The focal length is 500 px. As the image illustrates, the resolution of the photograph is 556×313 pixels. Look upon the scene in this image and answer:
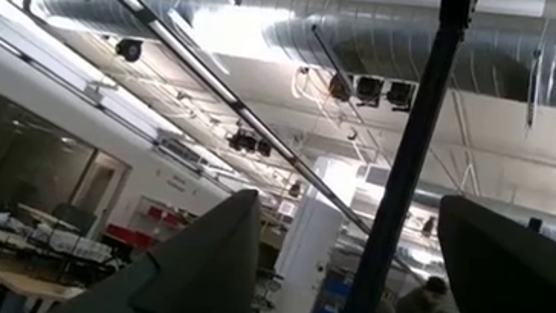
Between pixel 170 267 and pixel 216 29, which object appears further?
pixel 216 29

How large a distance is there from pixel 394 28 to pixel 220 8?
1.175 m

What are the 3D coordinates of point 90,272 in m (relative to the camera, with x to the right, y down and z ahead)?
(-1.333, 0.828, 3.600)

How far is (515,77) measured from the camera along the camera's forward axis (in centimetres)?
260.8

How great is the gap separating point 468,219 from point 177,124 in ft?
19.573

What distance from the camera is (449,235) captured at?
101 millimetres

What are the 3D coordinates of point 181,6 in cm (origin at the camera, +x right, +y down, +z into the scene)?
(-65.3, -101.5, 334.7)

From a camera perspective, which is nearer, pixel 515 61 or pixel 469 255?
pixel 469 255

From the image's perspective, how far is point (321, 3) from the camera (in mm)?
2890

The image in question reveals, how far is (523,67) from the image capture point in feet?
8.311

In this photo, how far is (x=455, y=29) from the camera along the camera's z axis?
2.633ft

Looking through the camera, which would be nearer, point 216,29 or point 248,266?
point 248,266

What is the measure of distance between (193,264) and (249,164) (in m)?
5.815

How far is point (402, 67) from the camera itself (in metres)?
2.866

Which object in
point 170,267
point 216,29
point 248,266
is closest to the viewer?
point 170,267

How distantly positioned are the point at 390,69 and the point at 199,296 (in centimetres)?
299.0

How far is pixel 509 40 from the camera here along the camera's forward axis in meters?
2.432

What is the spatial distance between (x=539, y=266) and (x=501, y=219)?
20 mm

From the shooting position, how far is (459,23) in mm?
806

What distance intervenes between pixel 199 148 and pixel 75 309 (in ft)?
19.674

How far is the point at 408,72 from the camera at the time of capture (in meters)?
2.863

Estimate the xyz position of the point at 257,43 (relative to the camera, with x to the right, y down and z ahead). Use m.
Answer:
(-0.134, -0.756, 3.297)

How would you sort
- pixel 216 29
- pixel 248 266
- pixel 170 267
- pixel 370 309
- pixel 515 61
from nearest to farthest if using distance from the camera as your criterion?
1. pixel 170 267
2. pixel 248 266
3. pixel 370 309
4. pixel 515 61
5. pixel 216 29
